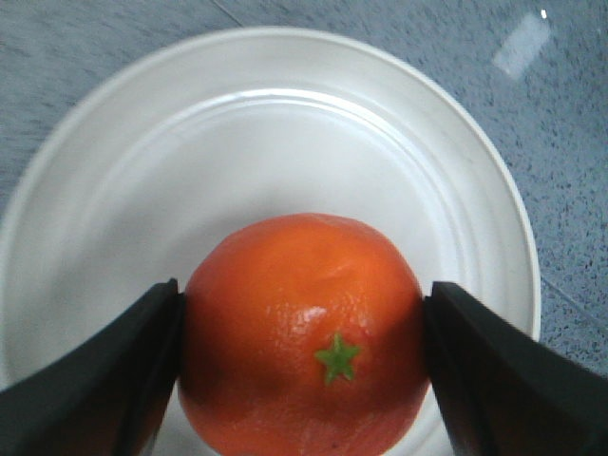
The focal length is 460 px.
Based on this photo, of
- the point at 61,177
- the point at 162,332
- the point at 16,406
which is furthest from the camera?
the point at 61,177

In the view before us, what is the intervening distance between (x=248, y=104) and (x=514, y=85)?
132 mm

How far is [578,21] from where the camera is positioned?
0.24 meters

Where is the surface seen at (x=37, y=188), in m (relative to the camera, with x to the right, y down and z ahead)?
(-0.087, -0.006, 0.153)

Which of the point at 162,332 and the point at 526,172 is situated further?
the point at 526,172

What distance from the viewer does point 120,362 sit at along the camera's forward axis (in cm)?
7.9

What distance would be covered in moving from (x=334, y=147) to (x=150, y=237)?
3.30 inches

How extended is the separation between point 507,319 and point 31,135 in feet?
0.66

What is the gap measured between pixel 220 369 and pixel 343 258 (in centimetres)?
3.6

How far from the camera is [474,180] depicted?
0.20 m

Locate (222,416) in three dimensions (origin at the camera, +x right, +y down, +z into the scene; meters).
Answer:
(-0.018, 0.045, 0.101)

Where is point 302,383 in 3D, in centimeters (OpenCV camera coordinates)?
(0.0, 3.6, 9.6)

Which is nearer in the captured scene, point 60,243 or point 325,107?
point 60,243

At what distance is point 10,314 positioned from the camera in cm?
15.6

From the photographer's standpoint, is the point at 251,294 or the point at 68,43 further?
the point at 68,43

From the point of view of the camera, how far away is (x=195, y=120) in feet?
0.61

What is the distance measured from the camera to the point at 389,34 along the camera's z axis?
0.22m

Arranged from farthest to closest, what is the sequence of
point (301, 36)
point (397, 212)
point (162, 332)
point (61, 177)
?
point (397, 212) > point (301, 36) > point (61, 177) > point (162, 332)

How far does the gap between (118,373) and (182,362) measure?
33 millimetres

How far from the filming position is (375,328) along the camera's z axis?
0.10 m

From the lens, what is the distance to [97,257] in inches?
6.86

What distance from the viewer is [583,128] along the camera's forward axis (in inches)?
9.11

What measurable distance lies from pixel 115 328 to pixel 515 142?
0.20 m
